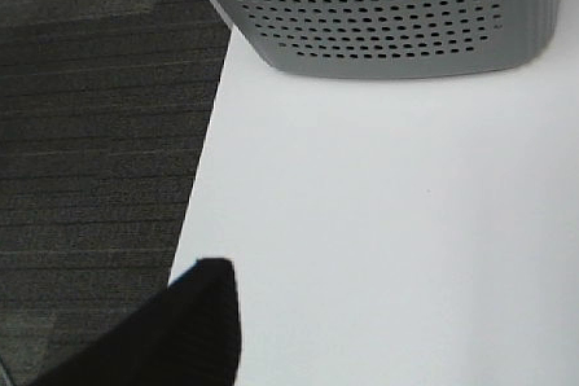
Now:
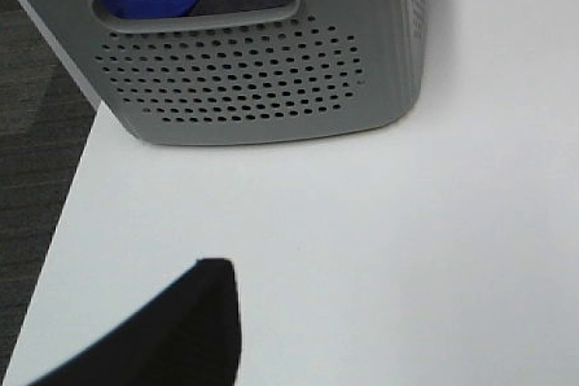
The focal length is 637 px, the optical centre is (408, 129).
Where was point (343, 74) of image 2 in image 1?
[480, 19]
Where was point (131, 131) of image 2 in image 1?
[266, 60]
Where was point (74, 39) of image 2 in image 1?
out of view
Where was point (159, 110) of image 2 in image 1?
[295, 45]
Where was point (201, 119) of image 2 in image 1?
[334, 55]
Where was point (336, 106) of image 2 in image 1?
[469, 48]
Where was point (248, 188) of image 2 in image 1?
[377, 124]
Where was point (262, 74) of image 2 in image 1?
[397, 18]
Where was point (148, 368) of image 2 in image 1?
on the gripper
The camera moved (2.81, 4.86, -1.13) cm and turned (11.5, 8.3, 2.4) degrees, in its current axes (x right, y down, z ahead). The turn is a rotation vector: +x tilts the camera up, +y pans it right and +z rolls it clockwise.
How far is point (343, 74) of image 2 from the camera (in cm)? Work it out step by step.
Match in image 1: (480, 19)
Lens distortion: small
Without the rotation = (480, 19) rotated by (-11.5, -8.3, -2.4) degrees = (385, 147)
Shift in y = 147 − 74 = 73 px
Pixels from centre = 147 − 129 = 18 px
Depth = (focal length × move down − pixels from centre × move ahead) / shift = (637 × 4.86 − 18 × (-1.13)) / 73 = (3095.82 − (-20.34)) / 73 = 3116.16 / 73 = 42.7 cm
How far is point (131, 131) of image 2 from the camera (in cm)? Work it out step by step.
Match in image 1: (266, 60)
Lens distortion: small
Without the rotation = (266, 60) rotated by (-11.5, -8.3, -2.4) degrees = (165, 197)
Shift in y = 197 − 131 = 66 px
Pixels from centre = 197 − 129 = 68 px
Depth = (focal length × move down − pixels from centre × move ahead) / shift = (637 × 4.86 − 68 × (-1.13)) / 66 = (3095.82 − (-76.84)) / 66 = 3172.66 / 66 = 48.1 cm
